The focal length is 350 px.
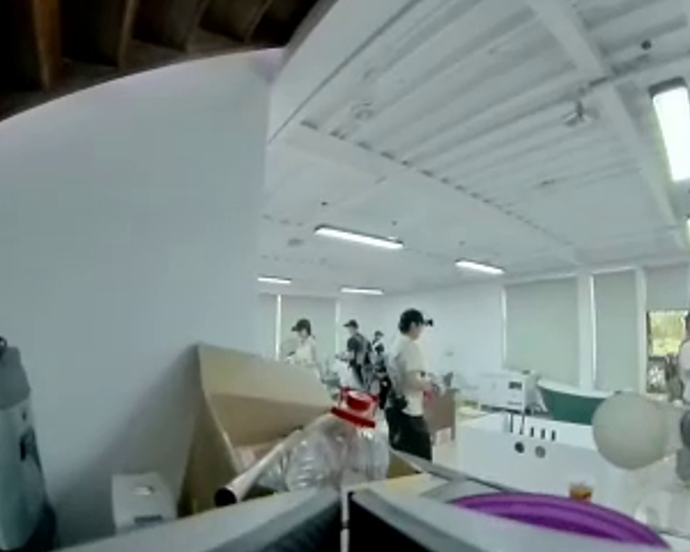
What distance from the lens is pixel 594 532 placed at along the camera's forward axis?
0.17m

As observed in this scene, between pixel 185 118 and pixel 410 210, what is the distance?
2.77m

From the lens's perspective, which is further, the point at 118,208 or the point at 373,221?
the point at 373,221

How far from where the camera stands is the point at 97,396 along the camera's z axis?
0.97m

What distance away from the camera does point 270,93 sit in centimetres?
155.9

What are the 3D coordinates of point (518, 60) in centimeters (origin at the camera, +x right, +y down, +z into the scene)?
(90.9, -116.6, 160.8)

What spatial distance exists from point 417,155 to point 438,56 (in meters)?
1.03

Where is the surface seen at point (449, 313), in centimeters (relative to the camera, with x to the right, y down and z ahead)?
(185.3, 65.4, 593.8)

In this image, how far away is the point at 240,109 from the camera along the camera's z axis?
1.45 metres

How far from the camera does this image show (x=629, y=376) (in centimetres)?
417.2

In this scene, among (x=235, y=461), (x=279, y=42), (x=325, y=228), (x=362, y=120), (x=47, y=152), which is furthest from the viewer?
(x=325, y=228)

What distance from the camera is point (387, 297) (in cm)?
610.5

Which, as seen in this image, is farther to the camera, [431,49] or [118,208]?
[431,49]

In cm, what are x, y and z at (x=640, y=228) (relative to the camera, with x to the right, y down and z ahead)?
(376.7, -70.1, 366.0)

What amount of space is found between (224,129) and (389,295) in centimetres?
504.1

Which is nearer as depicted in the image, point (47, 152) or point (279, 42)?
point (47, 152)

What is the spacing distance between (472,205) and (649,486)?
327.3 centimetres

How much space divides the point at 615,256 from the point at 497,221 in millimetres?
2439

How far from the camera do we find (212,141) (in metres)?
1.35

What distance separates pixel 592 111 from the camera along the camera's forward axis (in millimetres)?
1455

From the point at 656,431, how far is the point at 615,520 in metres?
0.08

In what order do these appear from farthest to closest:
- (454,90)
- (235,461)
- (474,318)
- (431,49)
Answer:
(474,318), (454,90), (431,49), (235,461)

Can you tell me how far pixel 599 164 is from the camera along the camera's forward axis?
2464mm
